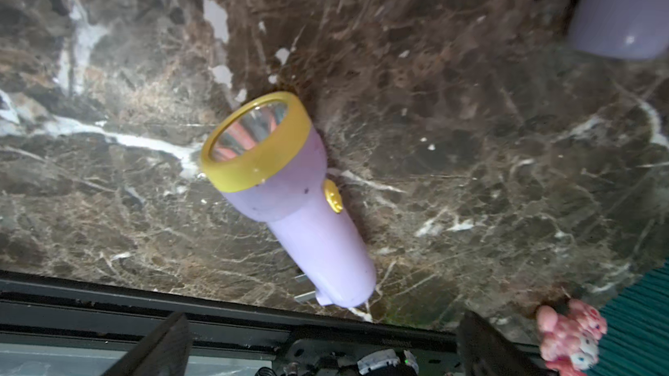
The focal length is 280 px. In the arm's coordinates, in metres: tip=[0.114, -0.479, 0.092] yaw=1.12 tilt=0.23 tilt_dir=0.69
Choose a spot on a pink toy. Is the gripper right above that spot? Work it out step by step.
Pink toy: at (571, 333)
Going straight down, the gripper lands at: (303, 242)
Gap right in the image ≈ 0.246 m
Gap up in the image ≈ -0.164 m
Image right, in the arm's axes = (cos(yaw), sin(yaw)) = (cos(1.12), sin(1.12)) = (0.436, 0.900)
Image up, in the arm's axes = (-sin(yaw), cos(yaw)) = (-0.900, 0.436)
Move = gap right × image right + gap up × image up = 0.246 × (0.436, 0.900) + (-0.164) × (-0.900, 0.436) = (0.255, 0.150) m
Goal = tip + move = (0.114, -0.479) + (0.255, 0.150) = (0.369, -0.329) m
Length of the move = √(0.255² + 0.150²) = 0.296 m
Lined up (within 0.02 m)? 0.296 ≥ 0.02, so no
